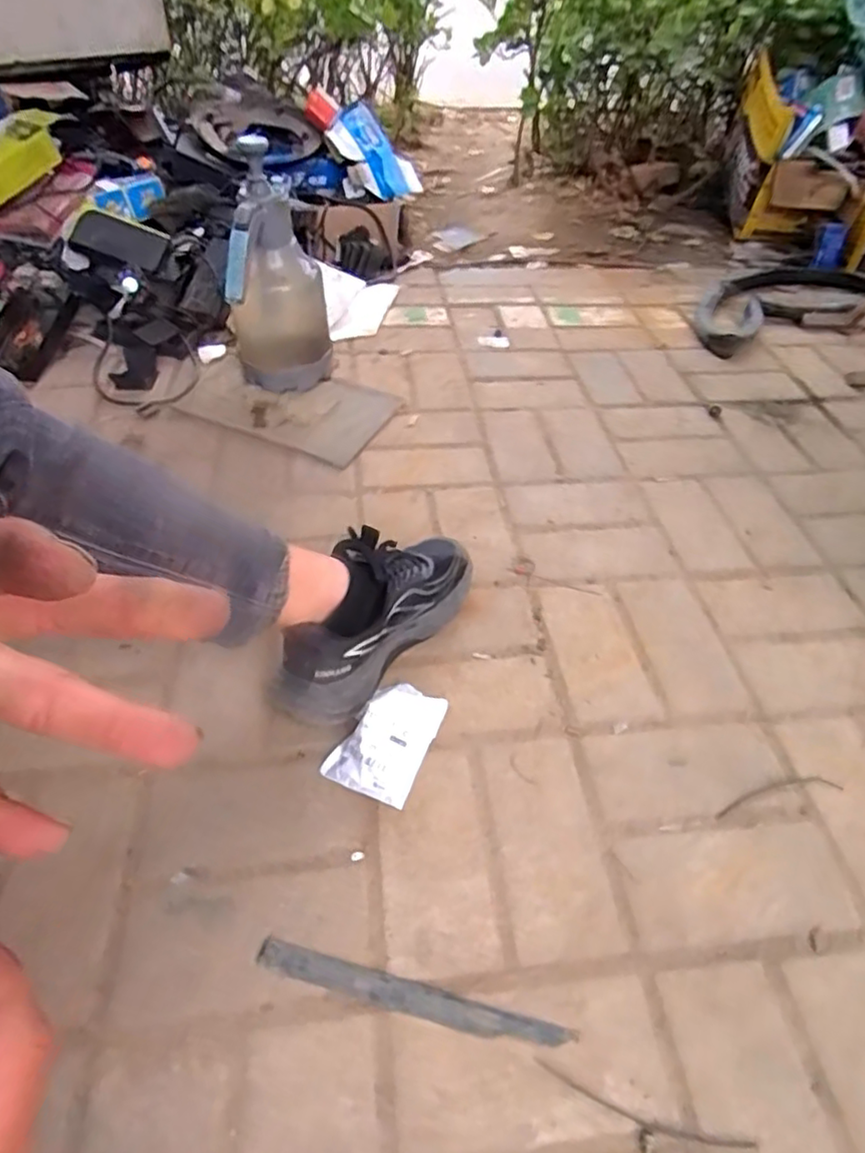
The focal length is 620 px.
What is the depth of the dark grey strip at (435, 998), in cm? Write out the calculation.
Endpoints: (257, 953), (564, 1045)
Actual size ≈ 23.4 cm
Size in the image = √((564 - 257)² + (1045 - 953)²) = 320 px
Distance = focal length · actual size / size in the image = 620 · 23.4 / 320 = 45.3 cm
